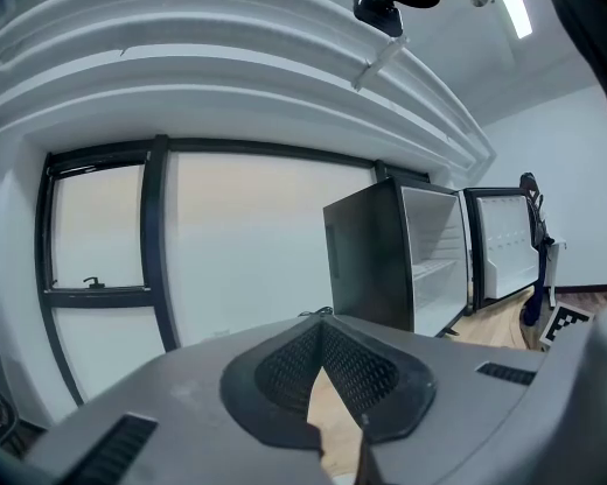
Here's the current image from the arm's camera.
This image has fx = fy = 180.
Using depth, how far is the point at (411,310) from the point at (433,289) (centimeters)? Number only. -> 40.3
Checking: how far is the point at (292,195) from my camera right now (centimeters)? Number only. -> 115.2
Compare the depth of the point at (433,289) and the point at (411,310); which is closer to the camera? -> point at (411,310)
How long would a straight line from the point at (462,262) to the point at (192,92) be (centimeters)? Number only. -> 142.8
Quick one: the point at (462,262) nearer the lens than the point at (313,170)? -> Yes.
